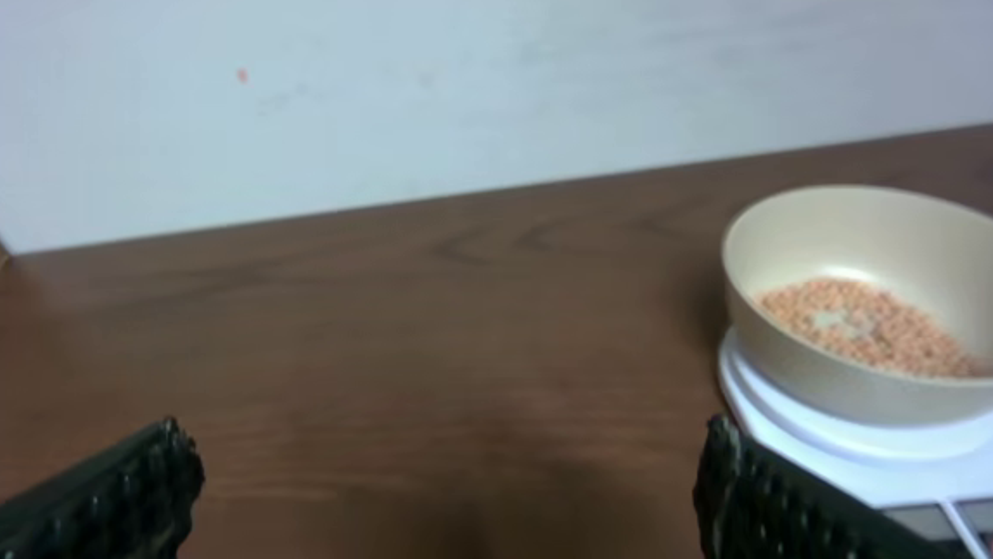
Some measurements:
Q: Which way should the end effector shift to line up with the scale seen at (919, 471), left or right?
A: Right, no doubt.
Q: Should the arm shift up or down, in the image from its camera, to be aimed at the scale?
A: Looks like down.
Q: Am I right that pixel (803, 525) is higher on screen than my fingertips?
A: No.
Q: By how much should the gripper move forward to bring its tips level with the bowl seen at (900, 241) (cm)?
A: That'd be 26.2 centimeters.
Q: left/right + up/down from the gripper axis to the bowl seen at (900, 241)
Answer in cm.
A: Go 29.3 centimeters to the right and 7.5 centimeters down.
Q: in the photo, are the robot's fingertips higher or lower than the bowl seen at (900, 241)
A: In the photo, the robot's fingertips appear lower than the bowl seen at (900, 241).
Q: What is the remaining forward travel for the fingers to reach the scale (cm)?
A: 14.9 centimeters from the fingertips.
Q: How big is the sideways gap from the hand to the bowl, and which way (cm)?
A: I'd say 29.3 centimeters to the right.
